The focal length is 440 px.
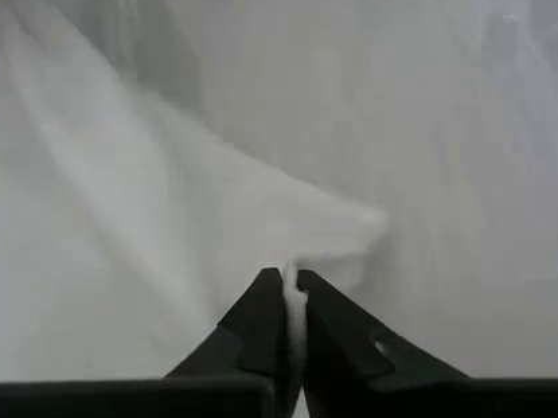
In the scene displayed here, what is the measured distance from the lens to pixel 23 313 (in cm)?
20.4

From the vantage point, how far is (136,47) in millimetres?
269

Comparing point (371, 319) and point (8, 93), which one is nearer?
point (371, 319)

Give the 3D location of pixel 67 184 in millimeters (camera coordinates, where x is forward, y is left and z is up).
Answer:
(226, 114, 13)

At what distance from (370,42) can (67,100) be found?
0.609 ft

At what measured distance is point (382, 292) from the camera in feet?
0.702

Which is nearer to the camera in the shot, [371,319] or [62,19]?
[371,319]

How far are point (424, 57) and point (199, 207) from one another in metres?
0.164

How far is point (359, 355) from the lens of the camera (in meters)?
0.065

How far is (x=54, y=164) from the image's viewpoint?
0.756ft

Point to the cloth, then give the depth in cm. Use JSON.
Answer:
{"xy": [292, 290], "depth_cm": 9.3}

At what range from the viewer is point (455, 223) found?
0.229m

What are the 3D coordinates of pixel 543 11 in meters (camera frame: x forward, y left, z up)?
(0.286, -0.166, 0.124)

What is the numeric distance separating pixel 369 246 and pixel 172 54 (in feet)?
0.546

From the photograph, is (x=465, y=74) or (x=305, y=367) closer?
(x=305, y=367)

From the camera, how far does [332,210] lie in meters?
0.229

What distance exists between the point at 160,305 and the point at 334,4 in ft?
0.709

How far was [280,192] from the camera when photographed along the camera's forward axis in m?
0.234
